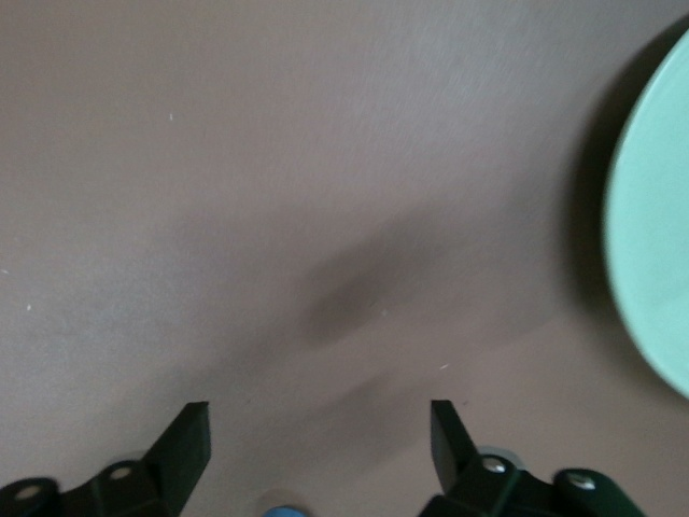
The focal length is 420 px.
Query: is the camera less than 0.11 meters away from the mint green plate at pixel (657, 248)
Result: nope
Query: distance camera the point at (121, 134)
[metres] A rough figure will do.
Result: 0.19 meters
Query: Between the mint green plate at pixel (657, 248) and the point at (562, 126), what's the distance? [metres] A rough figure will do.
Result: 0.07 meters
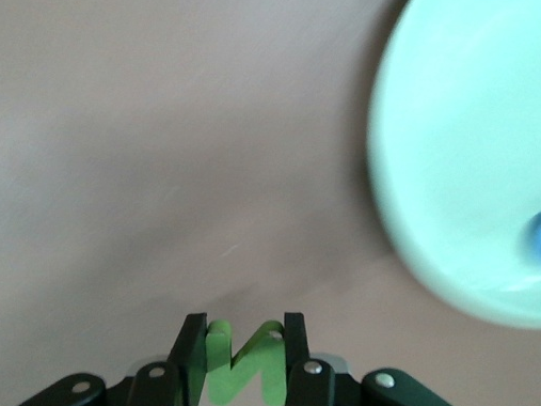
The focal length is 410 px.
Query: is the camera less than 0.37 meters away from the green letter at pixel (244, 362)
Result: yep
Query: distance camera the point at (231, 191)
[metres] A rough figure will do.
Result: 0.20 meters
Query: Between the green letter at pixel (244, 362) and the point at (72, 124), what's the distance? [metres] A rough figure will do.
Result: 0.13 meters
